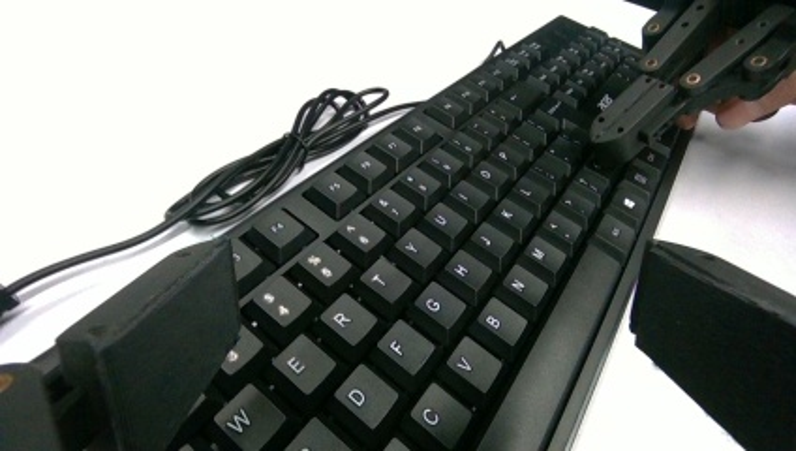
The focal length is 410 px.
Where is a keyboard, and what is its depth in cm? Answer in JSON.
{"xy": [438, 265], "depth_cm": 15.1}
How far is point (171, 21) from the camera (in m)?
0.278
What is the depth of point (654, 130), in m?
0.185
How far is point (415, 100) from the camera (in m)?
0.248
